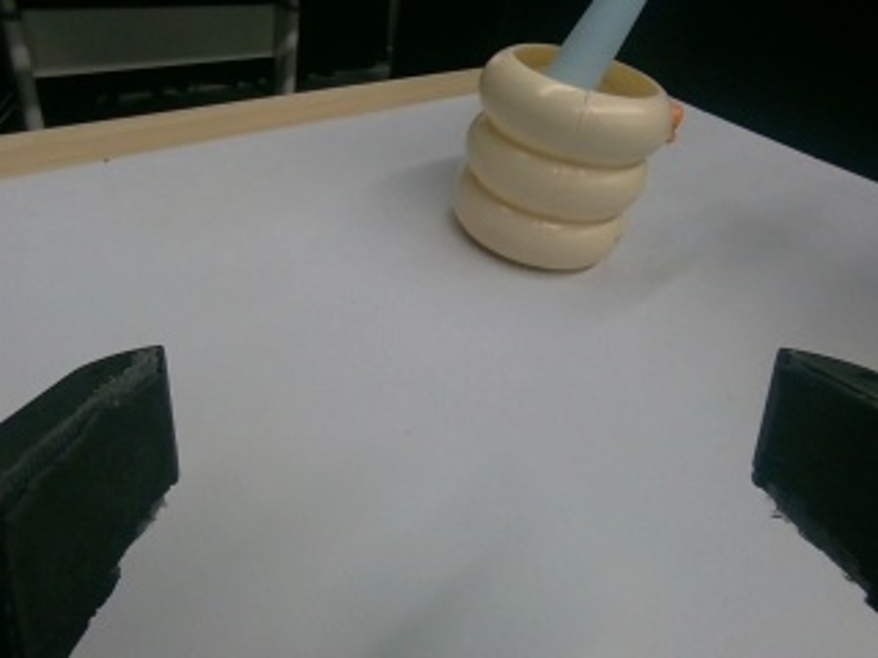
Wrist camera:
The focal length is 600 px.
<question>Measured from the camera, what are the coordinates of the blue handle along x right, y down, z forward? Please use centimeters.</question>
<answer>(9.5, -14.9, 29.9)</answer>
